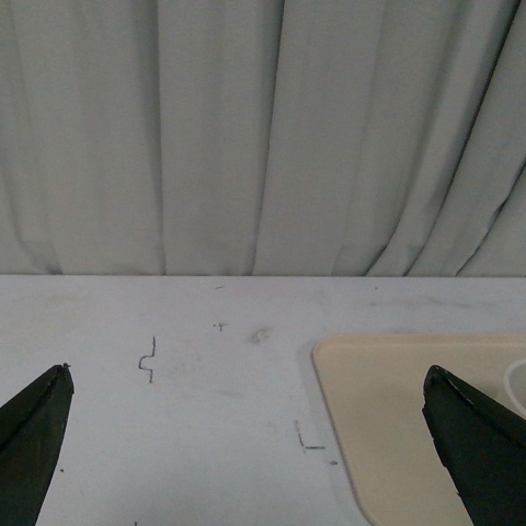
- What's the move from fingertips to the beige rectangular plastic tray at (370,375), per gripper axis?
- 6.6 in right, 9.8 in down and 10.1 in forward
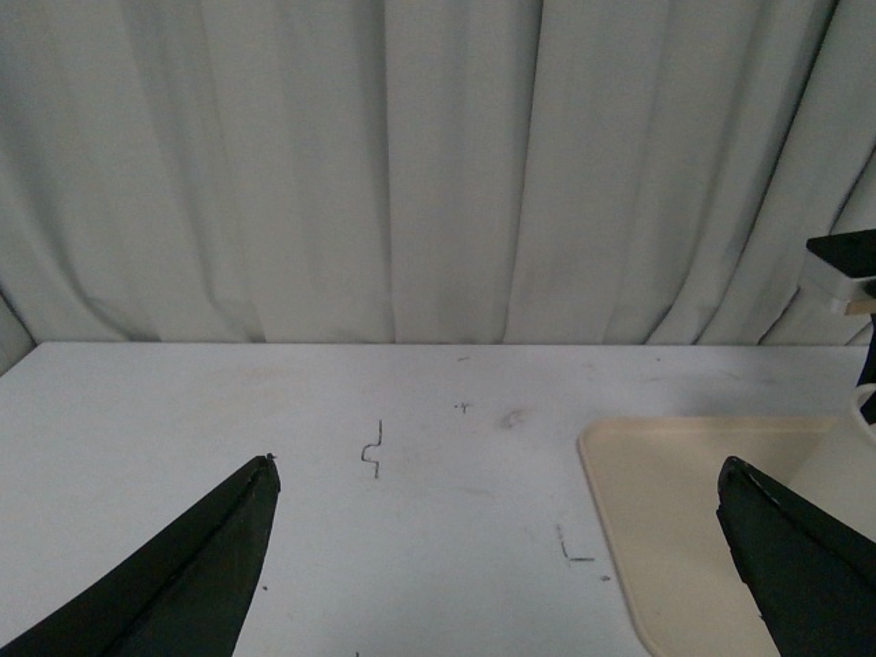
- What's the move from fingertips to the beige rectangular plastic tray at (652,468), per gripper axis?
- 6.6 in right, 9.8 in down and 10.0 in forward
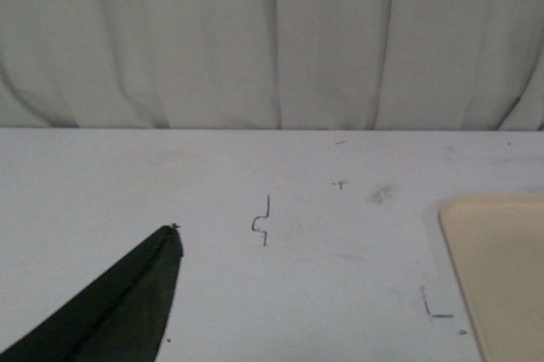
- What's the move from fingertips to the beige rectangular plastic tray at (503,239), per gripper axis?
- 6.6 in right, 9.9 in down and 10.0 in forward
